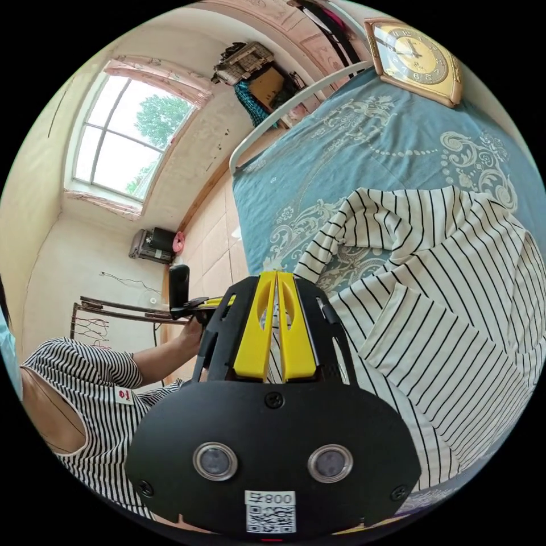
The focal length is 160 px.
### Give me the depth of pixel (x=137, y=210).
2.06 metres

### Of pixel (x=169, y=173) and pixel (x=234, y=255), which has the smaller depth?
Pixel (x=234, y=255)

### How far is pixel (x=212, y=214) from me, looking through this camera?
1.97 metres

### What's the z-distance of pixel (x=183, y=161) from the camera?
1.74 metres

